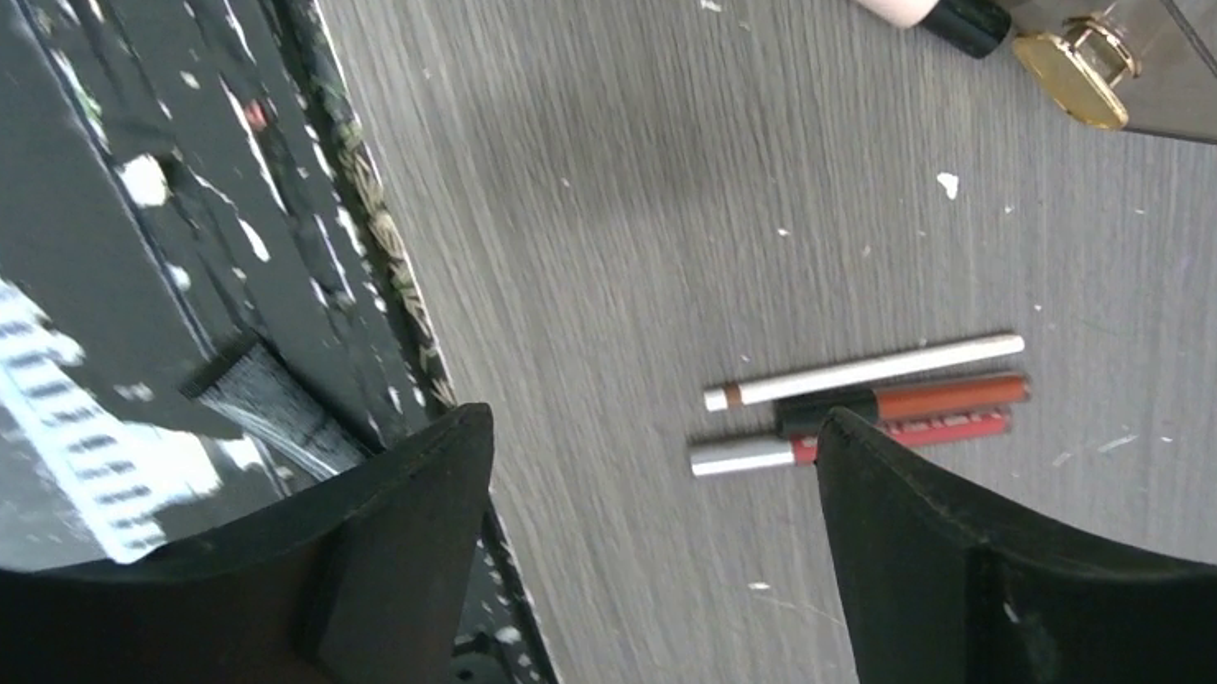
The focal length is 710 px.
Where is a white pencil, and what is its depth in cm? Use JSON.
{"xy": [732, 395], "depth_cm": 26.9}
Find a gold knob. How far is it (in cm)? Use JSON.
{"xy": [1081, 60], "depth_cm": 19.1}
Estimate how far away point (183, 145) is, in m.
0.21
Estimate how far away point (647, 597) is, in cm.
30.6
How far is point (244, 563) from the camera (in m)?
0.07
